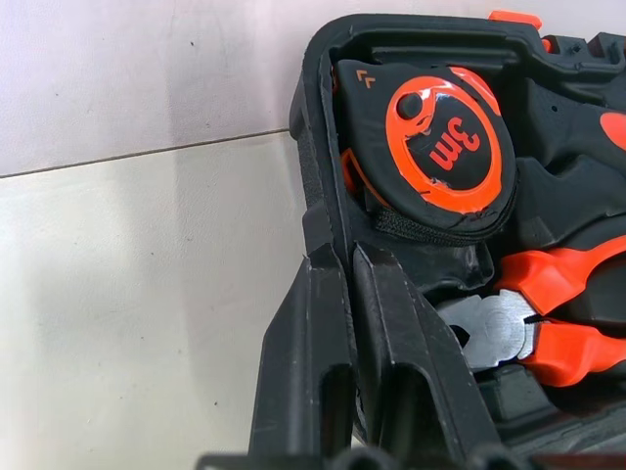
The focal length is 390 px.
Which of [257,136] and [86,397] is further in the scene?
[257,136]

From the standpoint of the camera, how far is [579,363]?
11.1 cm

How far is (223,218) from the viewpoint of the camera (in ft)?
0.406

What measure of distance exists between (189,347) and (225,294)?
0.061 ft

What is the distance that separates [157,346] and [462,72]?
12.3 centimetres

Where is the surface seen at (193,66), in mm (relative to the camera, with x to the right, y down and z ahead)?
(-40, -57, 129)

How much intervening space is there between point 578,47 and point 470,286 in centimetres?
10.9

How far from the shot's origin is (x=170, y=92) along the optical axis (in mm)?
126

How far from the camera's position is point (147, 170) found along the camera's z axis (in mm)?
122

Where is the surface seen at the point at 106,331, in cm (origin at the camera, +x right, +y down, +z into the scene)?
(-6.0, 2.8, 11.1)

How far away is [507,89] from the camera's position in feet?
0.461

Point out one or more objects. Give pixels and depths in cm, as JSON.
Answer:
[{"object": "tape measure", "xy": [435, 146], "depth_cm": 10.5}]

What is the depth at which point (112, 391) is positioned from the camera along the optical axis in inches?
4.27

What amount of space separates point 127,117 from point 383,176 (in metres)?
0.085

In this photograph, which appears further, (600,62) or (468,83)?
(600,62)

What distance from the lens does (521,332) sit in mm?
112

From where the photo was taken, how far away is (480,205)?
107 millimetres

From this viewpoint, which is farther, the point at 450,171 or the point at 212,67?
the point at 212,67
